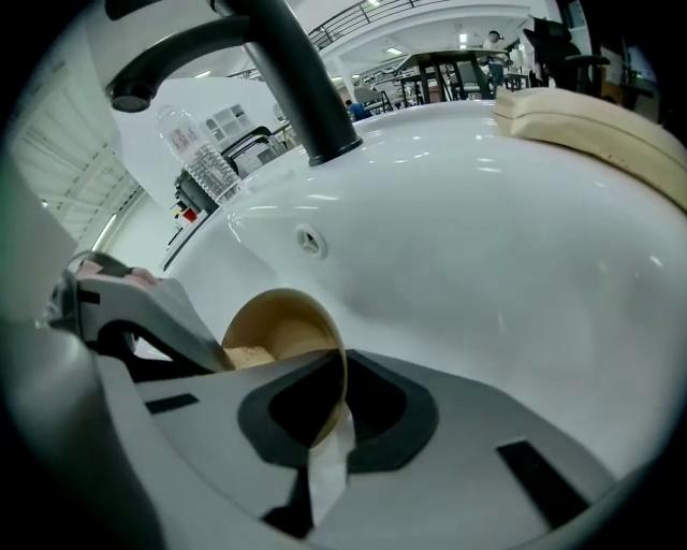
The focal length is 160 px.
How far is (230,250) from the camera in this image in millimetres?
191

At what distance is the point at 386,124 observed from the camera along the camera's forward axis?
0.312ft

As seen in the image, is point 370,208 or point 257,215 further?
point 257,215

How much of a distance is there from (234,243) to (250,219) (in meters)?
0.068

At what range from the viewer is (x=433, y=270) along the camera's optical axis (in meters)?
0.068

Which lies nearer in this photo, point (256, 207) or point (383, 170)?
point (383, 170)

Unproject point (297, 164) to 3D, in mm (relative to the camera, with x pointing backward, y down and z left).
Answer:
(-128, -96, 42)

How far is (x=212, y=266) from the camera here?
0.186 m

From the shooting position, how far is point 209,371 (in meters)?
0.074

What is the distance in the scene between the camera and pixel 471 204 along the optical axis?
48 millimetres

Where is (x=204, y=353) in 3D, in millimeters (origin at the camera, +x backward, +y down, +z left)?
(-73, 49, 84)

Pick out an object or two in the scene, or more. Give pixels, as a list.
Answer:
- sponge [244, 355]

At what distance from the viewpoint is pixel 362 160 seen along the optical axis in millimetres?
80

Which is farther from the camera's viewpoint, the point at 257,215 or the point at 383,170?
the point at 257,215

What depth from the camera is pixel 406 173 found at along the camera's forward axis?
6.3 centimetres

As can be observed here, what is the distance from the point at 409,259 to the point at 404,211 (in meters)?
0.022

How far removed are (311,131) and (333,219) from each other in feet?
0.211

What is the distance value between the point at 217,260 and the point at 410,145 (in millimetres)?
245
